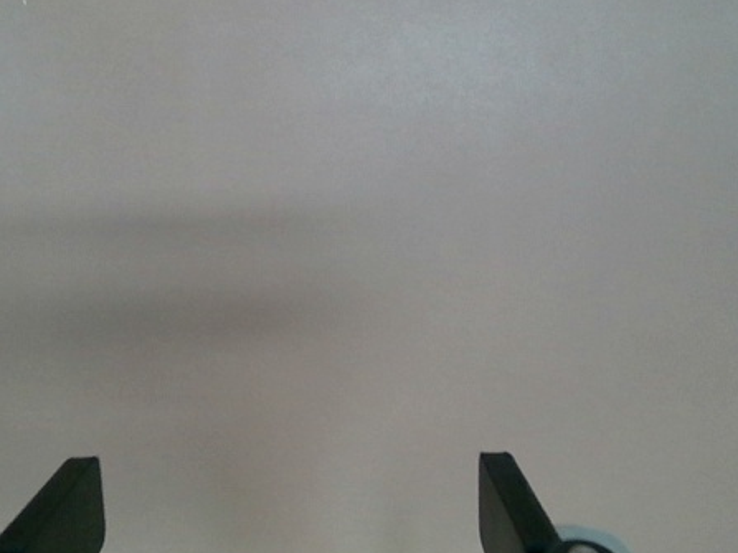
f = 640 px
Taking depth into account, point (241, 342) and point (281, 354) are 42 millimetres apart.
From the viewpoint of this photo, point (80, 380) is 661 millimetres away.
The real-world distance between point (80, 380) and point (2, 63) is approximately 328 millimetres.
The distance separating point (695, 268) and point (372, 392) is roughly 349 millimetres.
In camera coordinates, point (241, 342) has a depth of 657 millimetres.
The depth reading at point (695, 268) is 655 millimetres.
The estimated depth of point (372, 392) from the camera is 674 millimetres.
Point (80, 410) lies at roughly 669 millimetres from the camera.
